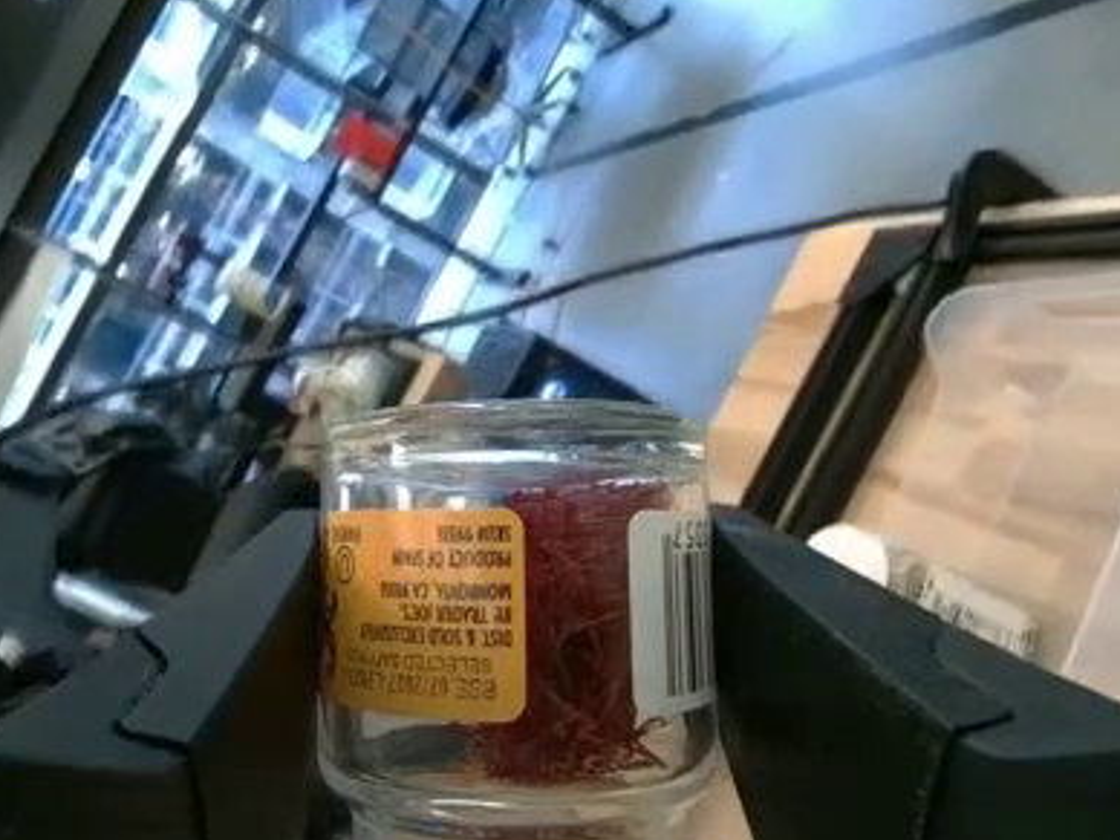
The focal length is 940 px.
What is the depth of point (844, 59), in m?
2.655
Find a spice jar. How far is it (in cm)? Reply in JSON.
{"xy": [518, 645], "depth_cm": 8.1}
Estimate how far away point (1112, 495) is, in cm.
42.8
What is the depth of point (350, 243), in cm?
400.3
